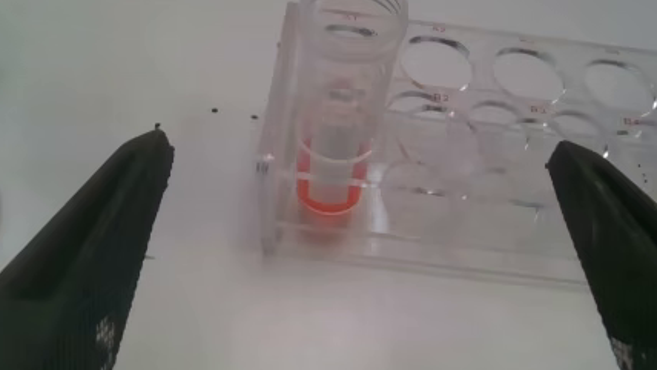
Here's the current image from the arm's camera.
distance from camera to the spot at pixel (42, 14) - 27 cm
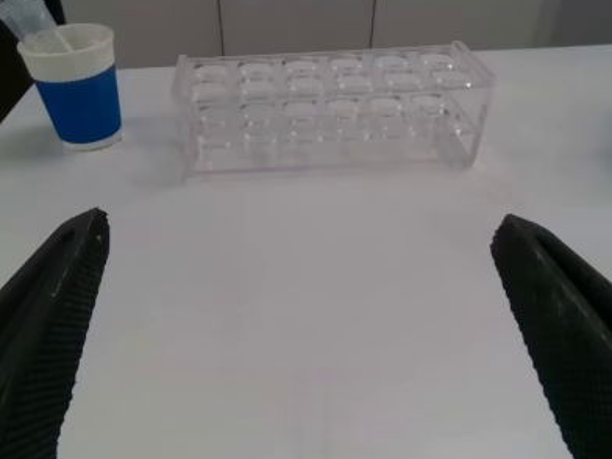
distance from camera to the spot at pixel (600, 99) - 52 cm
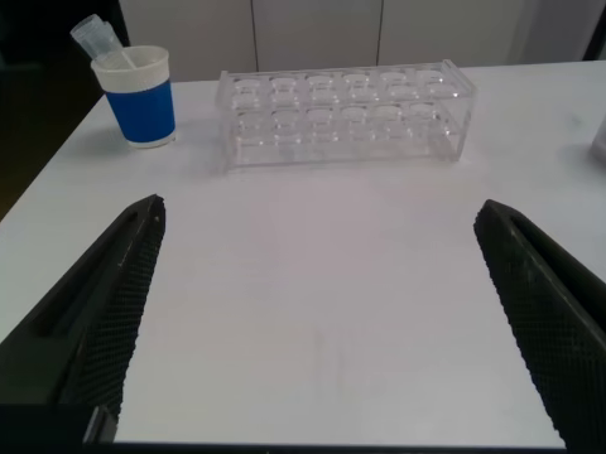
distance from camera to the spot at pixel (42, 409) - 6 cm
